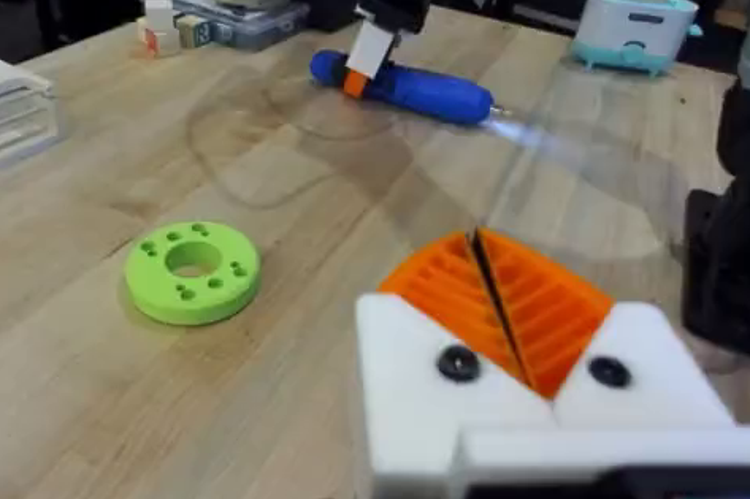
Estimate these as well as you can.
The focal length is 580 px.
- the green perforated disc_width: 8.6 centimetres
